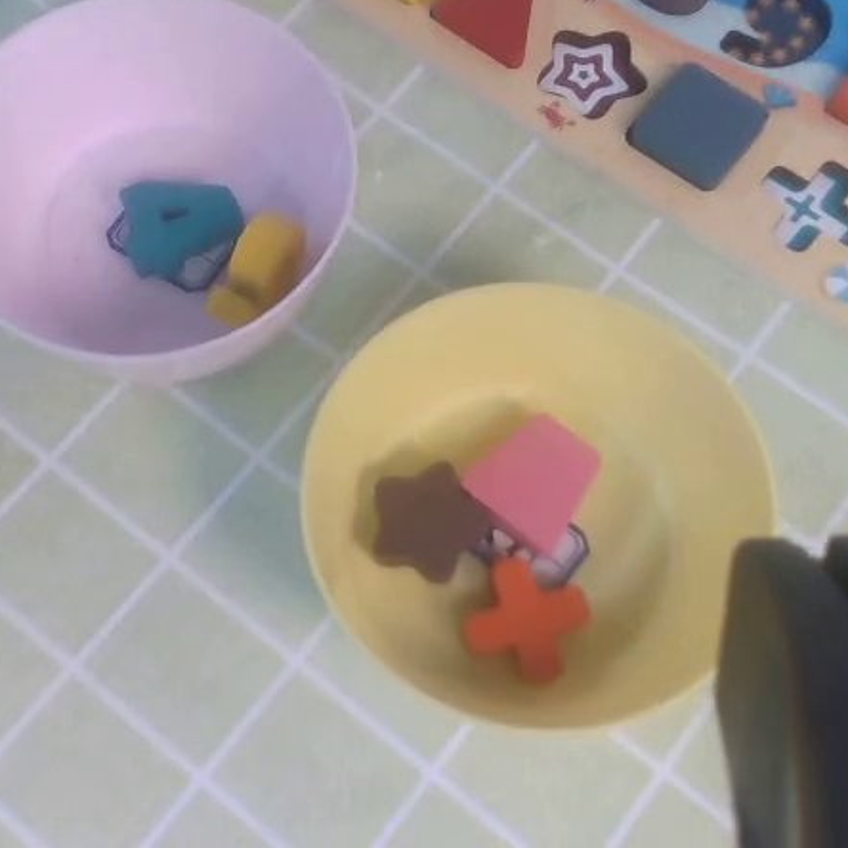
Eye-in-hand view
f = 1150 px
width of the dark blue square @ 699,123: 3.3 centimetres
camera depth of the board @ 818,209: 37.2 centimetres
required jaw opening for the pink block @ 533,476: 2.9 centimetres
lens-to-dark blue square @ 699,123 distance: 37.8 centimetres
